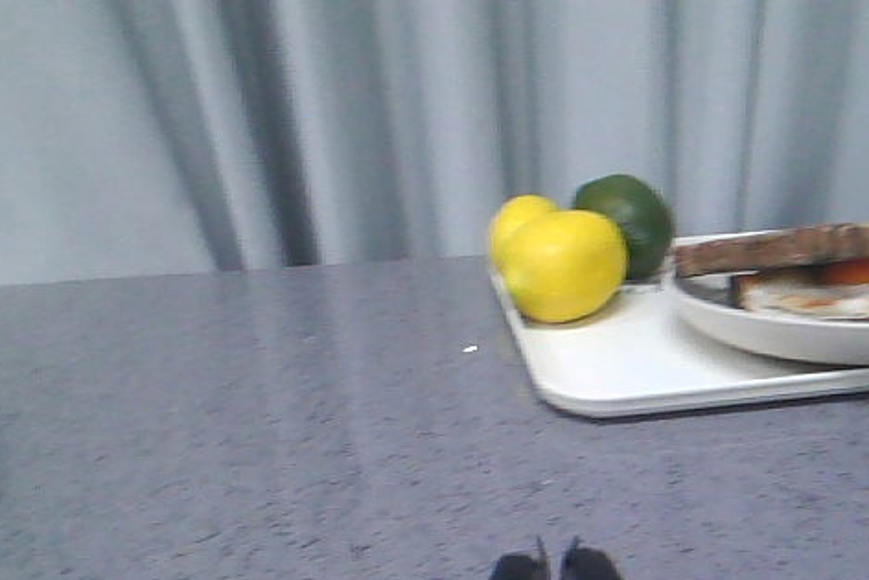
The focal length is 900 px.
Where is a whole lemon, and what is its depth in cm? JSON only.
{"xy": [566, 262], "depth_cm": 49.9}
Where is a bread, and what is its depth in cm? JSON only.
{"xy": [823, 243], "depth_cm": 43.3}
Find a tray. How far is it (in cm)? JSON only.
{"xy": [630, 359], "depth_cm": 47.2}
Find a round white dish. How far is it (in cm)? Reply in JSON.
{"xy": [831, 341], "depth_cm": 40.9}
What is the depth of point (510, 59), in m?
0.678
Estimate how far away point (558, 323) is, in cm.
52.4
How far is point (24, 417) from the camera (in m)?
0.445
